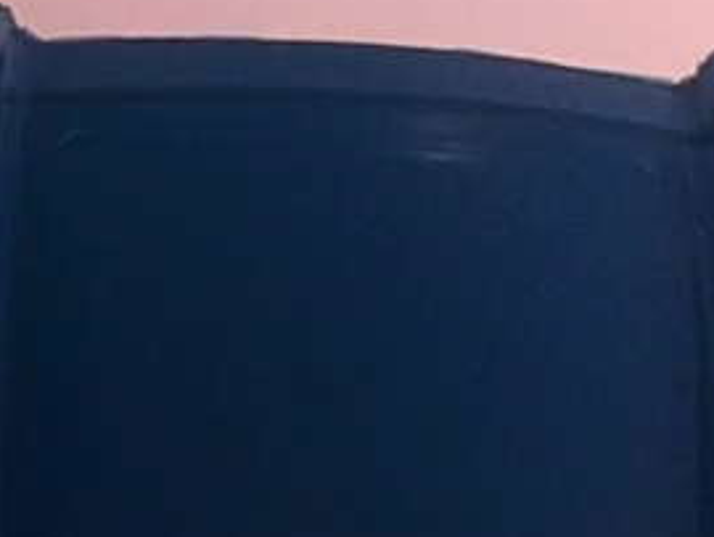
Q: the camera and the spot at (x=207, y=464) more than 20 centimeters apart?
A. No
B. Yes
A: A
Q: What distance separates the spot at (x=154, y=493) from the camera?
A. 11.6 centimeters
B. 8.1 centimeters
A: A
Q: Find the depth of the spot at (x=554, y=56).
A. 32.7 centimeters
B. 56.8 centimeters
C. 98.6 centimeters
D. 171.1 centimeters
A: B
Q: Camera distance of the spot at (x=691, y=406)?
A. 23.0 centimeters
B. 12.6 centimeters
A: B
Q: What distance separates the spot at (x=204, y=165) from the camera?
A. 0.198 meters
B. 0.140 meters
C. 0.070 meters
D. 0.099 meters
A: B
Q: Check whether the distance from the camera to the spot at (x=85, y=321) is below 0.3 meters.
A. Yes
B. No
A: A
